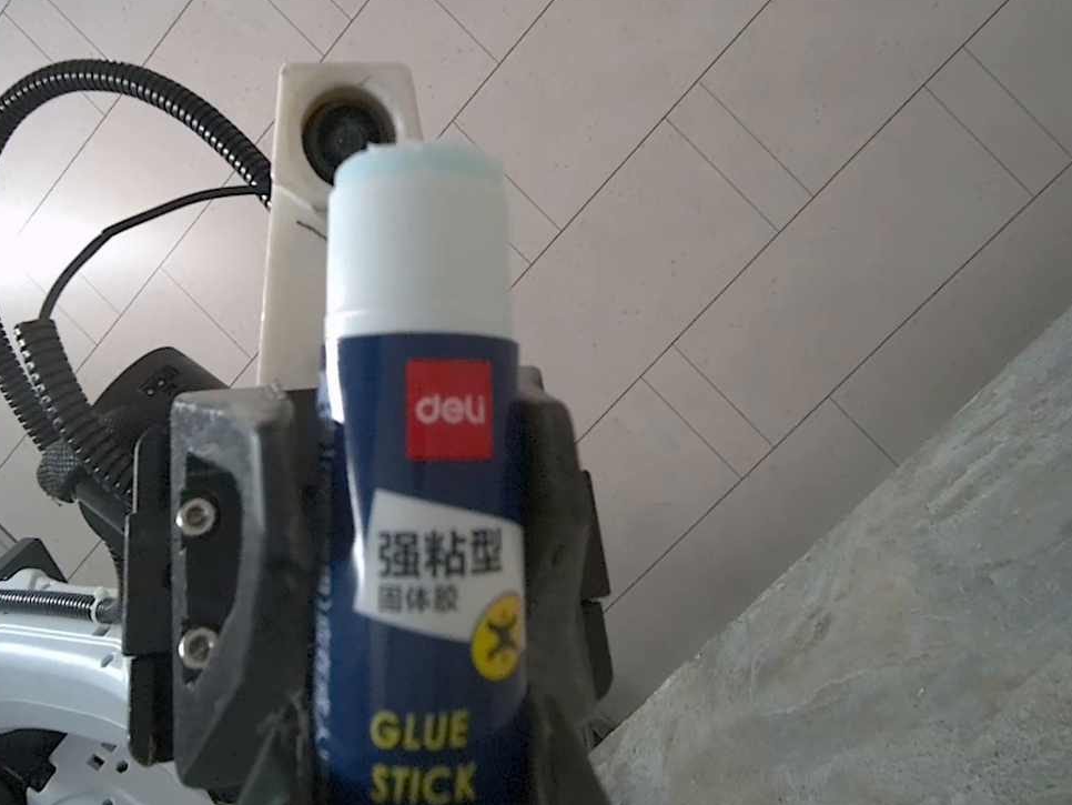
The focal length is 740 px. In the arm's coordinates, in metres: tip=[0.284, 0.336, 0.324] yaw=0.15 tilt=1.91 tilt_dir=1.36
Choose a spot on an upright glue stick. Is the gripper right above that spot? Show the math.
Upright glue stick: at (423, 525)
Spot straight below the gripper: (419, 748)
Offset right in the image ≈ 0.021 m
Offset up in the image ≈ -0.016 m, after correcting for the viewing angle (in raw pixels, the point is above the landing spot)
Image right, in the arm's axes = (cos(yaw), sin(yaw)) = (cos(0.15), sin(0.15)) = (0.989, 0.149)
Image up, in the arm's axes = (-sin(yaw), cos(yaw)) = (-0.149, 0.989)
Move = offset right * image right + offset up * image up = 0.021 * (0.989, 0.149) + (-0.016) * (-0.149, 0.989) = (0.023, -0.013) m
Goal = tip + move = (0.284, 0.336) + (0.023, -0.013) = (0.307, 0.323) m
Length of the move = sqrt(0.023^2 + (-0.013)^2) = 0.026 m
Lined up (within 0.02 m)? 0.026 >= 0.02, so no
